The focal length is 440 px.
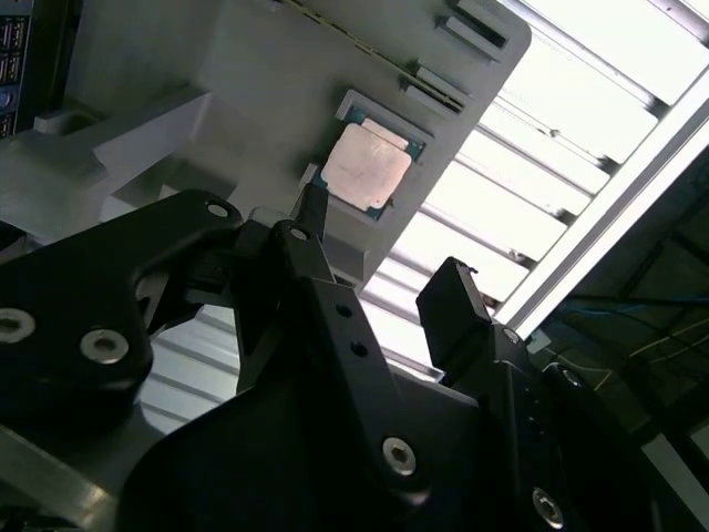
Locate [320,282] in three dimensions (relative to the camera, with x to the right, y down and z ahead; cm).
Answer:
(-0.7, 0.4, 9.2)

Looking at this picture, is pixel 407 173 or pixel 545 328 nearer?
pixel 407 173

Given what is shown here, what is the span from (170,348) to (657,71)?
382mm

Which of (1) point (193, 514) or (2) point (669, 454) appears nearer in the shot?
(1) point (193, 514)

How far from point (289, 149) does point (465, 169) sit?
11.0 cm

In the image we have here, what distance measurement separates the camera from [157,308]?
9.3cm

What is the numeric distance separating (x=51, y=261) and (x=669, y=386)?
5.945ft

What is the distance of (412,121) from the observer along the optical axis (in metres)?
0.254

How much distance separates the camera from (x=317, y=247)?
0.109 meters

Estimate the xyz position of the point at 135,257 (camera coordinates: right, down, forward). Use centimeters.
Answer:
(-4.0, -0.1, 8.0)

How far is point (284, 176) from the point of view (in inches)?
10.75

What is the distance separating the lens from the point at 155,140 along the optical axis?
198mm

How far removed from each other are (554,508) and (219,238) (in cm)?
8.4

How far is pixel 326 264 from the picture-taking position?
0.104 meters

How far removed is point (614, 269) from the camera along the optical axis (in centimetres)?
122.1

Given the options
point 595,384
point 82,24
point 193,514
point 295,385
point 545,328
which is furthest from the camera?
point 595,384

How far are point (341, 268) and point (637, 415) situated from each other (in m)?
1.675

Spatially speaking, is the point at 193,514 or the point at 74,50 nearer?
the point at 193,514

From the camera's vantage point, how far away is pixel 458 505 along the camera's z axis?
0.066 meters

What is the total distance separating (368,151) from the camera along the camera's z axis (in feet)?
0.819

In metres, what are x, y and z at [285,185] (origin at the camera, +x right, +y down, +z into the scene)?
(-0.043, -0.049, 0.276)

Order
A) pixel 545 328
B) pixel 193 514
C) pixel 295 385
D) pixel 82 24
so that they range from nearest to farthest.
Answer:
pixel 193 514
pixel 295 385
pixel 82 24
pixel 545 328

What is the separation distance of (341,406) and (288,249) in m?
0.045
